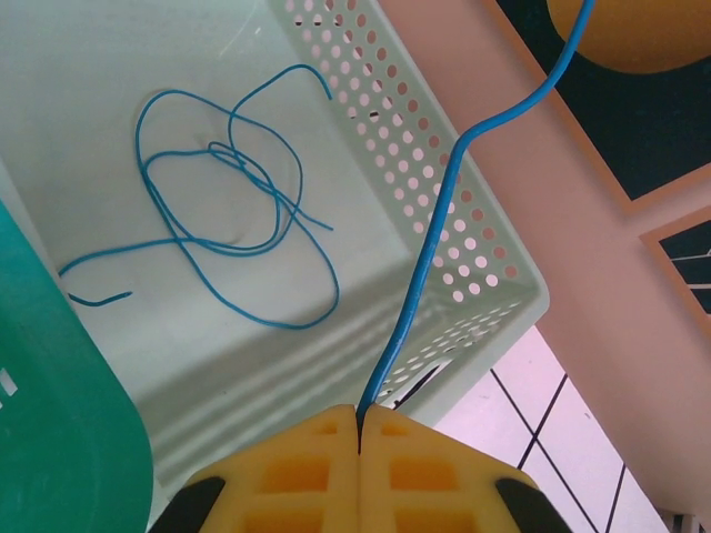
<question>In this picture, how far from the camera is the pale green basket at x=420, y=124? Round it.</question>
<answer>31 cm</answer>
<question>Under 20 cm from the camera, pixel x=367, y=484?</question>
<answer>yes</answer>
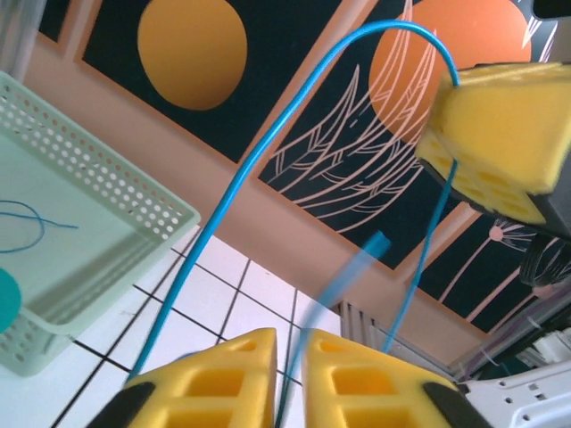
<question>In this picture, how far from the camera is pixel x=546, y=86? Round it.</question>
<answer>10 cm</answer>
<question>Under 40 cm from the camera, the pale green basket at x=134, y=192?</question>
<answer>no</answer>
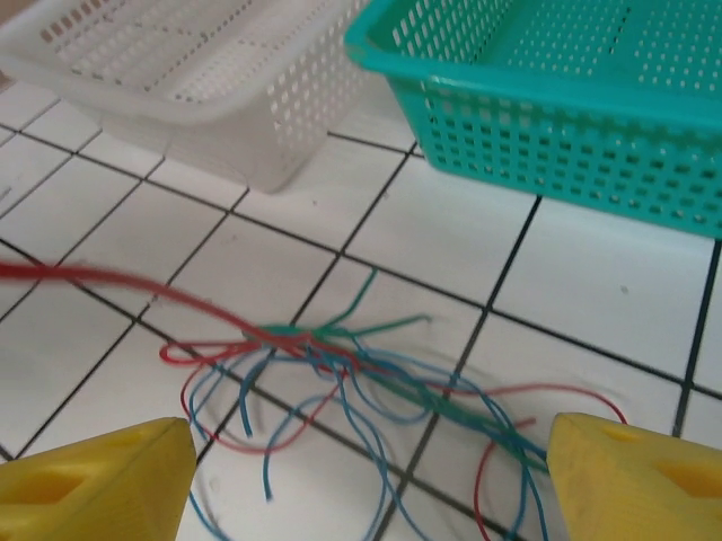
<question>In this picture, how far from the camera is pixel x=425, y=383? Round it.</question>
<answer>23 cm</answer>
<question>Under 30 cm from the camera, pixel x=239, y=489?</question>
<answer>yes</answer>
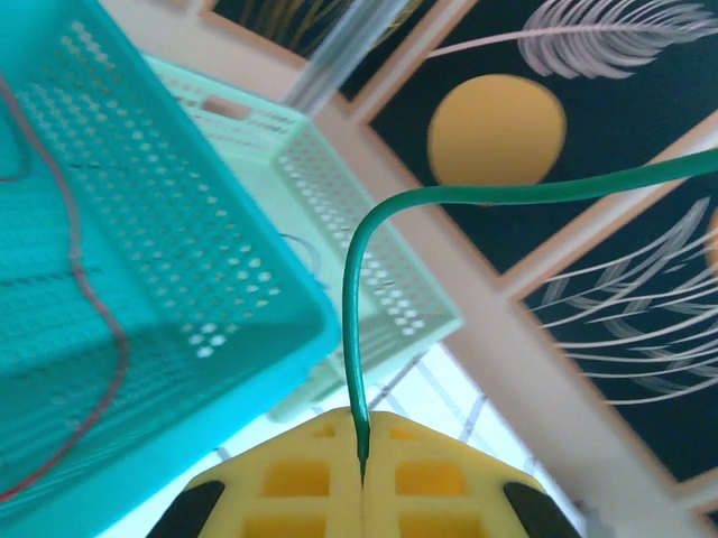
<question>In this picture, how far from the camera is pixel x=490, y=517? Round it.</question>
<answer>6 cm</answer>
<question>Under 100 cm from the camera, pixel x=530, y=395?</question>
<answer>yes</answer>
